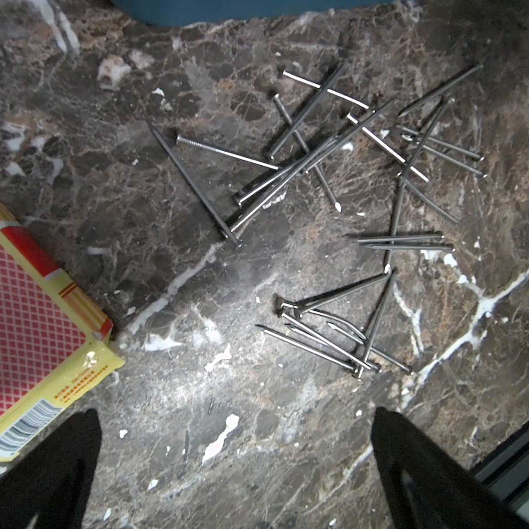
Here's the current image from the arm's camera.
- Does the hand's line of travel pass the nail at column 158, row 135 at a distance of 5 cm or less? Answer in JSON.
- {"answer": false}
